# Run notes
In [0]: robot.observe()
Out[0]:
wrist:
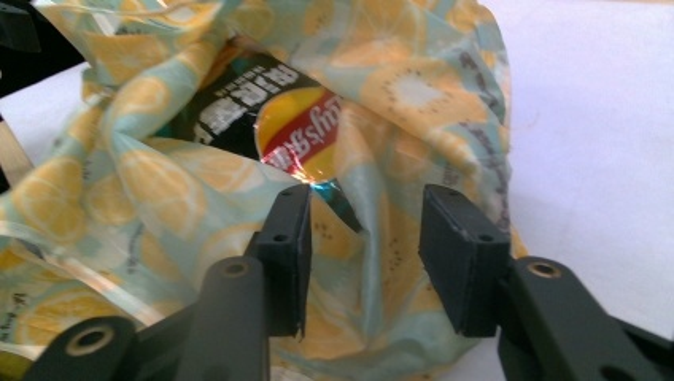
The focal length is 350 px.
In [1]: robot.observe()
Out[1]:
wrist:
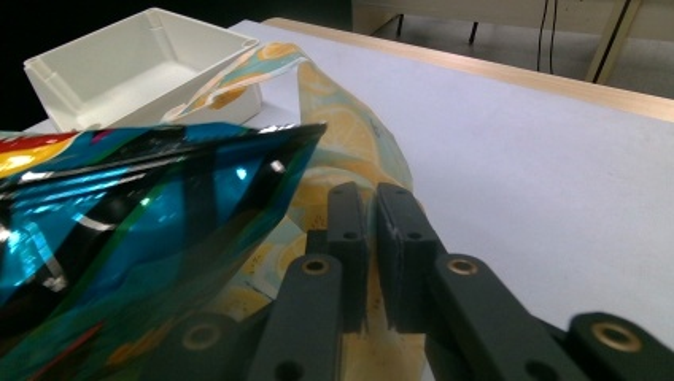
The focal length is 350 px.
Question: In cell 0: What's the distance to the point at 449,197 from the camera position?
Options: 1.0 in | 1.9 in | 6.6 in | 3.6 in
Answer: 3.6 in

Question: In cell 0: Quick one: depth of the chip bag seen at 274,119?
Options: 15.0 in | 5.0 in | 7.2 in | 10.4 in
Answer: 7.2 in

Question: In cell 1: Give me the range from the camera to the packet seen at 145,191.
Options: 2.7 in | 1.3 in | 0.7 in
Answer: 2.7 in

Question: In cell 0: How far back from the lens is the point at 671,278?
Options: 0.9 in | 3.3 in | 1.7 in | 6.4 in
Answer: 6.4 in

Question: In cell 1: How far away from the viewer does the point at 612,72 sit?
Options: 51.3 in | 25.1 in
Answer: 51.3 in

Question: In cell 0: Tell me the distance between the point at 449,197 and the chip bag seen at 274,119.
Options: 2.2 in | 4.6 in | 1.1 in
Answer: 4.6 in

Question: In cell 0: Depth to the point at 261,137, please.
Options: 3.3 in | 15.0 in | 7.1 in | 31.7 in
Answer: 7.1 in

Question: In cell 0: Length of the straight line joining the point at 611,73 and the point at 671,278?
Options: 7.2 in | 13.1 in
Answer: 7.2 in

